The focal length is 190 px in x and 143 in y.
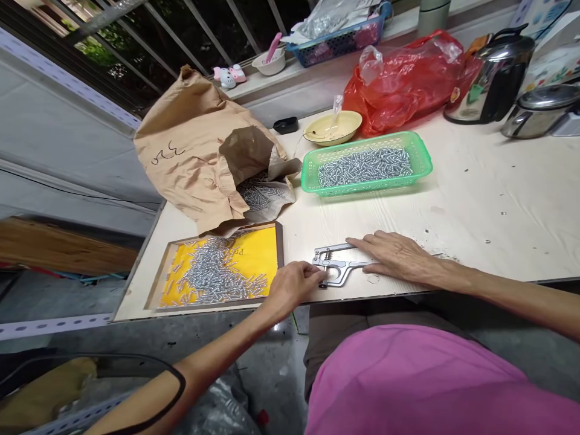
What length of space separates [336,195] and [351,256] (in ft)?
0.634

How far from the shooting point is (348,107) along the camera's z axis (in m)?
0.532

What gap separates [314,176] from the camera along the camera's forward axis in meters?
0.501

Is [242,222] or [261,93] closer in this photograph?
[242,222]

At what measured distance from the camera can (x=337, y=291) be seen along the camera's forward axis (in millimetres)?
343

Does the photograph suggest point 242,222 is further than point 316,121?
No

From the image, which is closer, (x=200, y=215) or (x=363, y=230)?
(x=363, y=230)

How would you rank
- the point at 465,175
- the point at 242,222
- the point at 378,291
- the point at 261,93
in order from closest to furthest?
the point at 378,291
the point at 465,175
the point at 242,222
the point at 261,93

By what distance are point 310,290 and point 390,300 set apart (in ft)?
1.033

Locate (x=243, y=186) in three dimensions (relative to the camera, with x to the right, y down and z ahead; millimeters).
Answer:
(-138, -125, 601)

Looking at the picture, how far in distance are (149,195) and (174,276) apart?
96.2cm

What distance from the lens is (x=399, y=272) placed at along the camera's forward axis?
0.252 metres

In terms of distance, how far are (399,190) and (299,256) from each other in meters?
0.295

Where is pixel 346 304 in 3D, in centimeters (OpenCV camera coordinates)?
(14.5, 29.9, 47.6)

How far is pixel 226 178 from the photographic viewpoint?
1.366 ft

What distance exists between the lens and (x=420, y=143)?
1.209 feet

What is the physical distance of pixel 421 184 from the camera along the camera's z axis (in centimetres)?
37.8

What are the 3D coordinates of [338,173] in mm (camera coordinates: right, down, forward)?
(122, -146, 463)

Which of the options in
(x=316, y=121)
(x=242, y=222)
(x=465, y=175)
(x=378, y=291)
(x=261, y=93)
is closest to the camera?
(x=378, y=291)

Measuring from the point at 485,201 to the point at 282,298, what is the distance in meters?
0.424

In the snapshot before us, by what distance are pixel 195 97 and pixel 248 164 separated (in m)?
0.311

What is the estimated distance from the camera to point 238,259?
0.473 meters

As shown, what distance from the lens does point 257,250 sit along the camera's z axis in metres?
0.468
